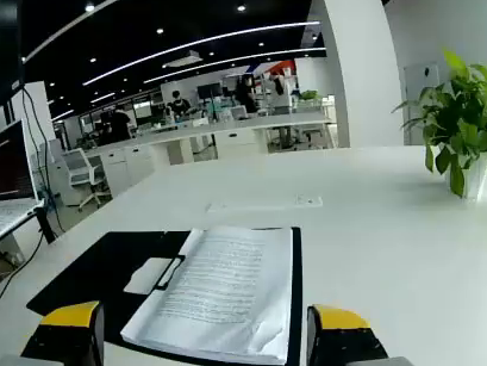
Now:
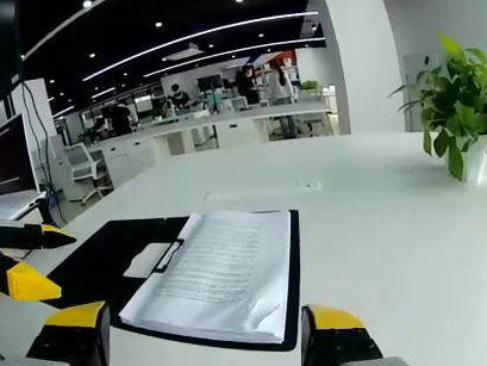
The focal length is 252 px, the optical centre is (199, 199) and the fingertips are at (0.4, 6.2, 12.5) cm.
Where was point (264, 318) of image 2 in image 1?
[268, 342]
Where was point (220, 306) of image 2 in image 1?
[224, 328]
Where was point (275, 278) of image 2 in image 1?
[278, 299]
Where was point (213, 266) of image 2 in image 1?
[216, 285]
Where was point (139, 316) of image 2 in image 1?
[141, 335]
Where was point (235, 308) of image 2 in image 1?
[238, 330]
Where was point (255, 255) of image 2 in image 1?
[257, 275]
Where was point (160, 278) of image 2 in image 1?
[161, 296]
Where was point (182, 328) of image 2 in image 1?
[185, 349]
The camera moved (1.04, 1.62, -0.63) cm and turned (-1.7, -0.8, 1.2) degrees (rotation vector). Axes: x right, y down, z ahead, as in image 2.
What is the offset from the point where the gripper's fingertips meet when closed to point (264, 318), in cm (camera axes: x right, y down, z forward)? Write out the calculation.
Match in image 1: (268, 342)
Lens distortion: too large to triangulate
Depth ≈ 25.4 cm
Right of the camera ≈ 7.3 cm
Down from the camera ≈ 13.4 cm
Offset = (right, down, depth) - fingertips = (7.3, 13.4, 25.4) - (0.4, 6.2, 12.5) = (6.9, 7.2, 12.9) cm
Between the fingers? no
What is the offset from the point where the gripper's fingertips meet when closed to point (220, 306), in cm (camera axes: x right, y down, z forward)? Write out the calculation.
Match in image 1: (224, 328)
Lens distortion: too large to triangulate
Depth ≈ 29.0 cm
Right of the camera ≈ 2.6 cm
Down from the camera ≈ 13.2 cm
Offset = (right, down, depth) - fingertips = (2.6, 13.2, 29.0) - (0.4, 6.2, 12.5) = (2.2, 7.0, 16.5) cm
Between the fingers? no
